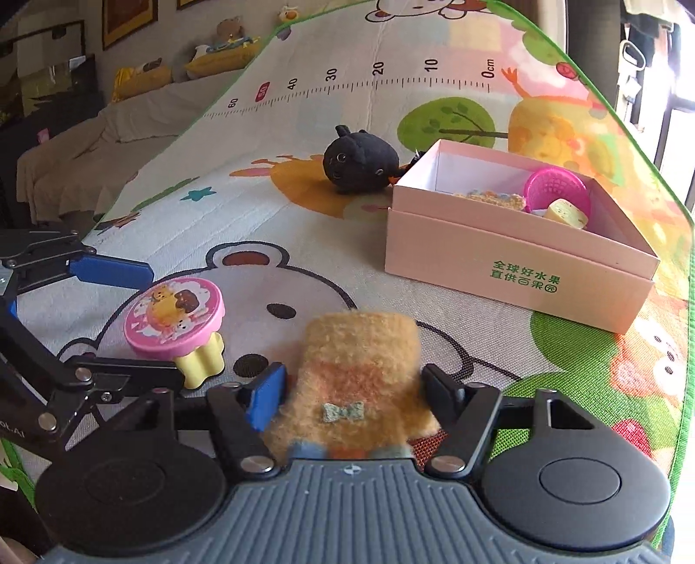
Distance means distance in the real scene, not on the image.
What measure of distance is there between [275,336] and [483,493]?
0.16m

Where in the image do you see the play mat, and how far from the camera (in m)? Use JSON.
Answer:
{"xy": [304, 130], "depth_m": 0.570}

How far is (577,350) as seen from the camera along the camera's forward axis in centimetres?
17.6

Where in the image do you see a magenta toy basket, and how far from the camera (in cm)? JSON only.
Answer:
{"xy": [556, 189], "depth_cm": 29.2}

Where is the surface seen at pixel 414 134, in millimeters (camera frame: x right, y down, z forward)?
(102, -261, 483)

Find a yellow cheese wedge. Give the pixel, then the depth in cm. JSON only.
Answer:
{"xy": [565, 213], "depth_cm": 24.2}

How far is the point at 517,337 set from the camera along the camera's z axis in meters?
0.19

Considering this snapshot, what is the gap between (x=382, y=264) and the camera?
250mm

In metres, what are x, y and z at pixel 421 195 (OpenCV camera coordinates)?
(0.044, -0.061, 0.194)

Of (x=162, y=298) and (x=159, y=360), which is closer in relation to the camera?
(x=159, y=360)

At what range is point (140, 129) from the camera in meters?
1.36

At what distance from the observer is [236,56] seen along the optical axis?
1.06 metres

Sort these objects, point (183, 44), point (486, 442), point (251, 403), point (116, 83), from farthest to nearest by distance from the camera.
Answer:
1. point (116, 83)
2. point (183, 44)
3. point (251, 403)
4. point (486, 442)

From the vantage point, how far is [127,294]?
0.21 metres

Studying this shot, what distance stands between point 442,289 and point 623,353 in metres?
0.15

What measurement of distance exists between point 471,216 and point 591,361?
12.7cm

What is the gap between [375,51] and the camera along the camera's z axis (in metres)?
0.50

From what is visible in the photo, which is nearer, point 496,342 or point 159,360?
point 159,360

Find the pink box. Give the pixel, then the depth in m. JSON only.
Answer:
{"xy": [521, 278], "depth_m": 0.194}

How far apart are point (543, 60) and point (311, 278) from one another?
57.3cm

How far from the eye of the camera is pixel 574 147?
38.0 centimetres
